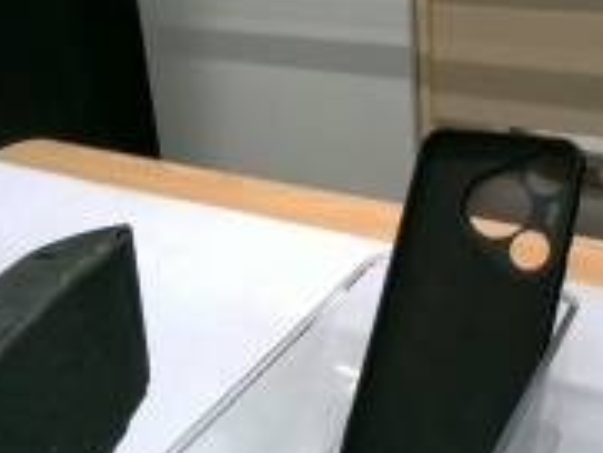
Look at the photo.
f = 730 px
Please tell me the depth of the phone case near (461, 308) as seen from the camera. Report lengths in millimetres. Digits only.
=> 310
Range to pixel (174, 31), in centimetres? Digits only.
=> 189.5
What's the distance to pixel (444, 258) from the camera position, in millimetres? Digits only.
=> 320
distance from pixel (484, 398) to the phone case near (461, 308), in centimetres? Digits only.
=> 3.9
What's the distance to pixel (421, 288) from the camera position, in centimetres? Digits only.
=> 32.0
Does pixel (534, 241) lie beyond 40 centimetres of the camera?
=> No
